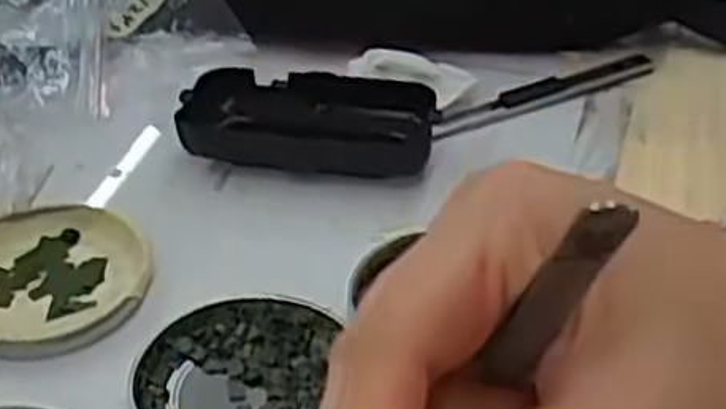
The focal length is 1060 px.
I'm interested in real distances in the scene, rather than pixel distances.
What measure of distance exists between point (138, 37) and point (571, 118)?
22.6cm

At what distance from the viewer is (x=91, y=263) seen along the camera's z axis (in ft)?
1.363

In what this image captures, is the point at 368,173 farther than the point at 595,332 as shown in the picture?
Yes

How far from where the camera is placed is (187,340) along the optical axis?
37.3 cm

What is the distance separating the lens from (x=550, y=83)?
1.697 feet

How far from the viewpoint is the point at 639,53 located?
1.765 feet

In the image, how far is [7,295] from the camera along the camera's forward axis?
15.69 inches

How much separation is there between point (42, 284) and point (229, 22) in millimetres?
199

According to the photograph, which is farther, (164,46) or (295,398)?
(164,46)

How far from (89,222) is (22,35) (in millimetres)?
133

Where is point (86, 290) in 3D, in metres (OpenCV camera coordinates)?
(-0.107, 0.033, 0.403)

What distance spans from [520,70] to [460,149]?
69mm

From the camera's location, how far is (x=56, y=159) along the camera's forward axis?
0.471 metres

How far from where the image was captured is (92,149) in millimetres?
480

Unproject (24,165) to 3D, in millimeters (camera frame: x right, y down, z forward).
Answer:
(-147, -17, 457)

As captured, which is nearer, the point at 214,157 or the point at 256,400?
the point at 256,400

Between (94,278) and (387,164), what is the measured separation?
0.131m

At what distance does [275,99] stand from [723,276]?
28.9 centimetres

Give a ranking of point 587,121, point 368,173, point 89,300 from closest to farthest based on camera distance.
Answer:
point 89,300
point 368,173
point 587,121

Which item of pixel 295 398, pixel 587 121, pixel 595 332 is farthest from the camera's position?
pixel 587 121

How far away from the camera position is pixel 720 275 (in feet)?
0.730

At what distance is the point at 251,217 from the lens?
1.517 ft

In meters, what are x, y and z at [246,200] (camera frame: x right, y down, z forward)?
(-0.051, -0.002, 0.460)
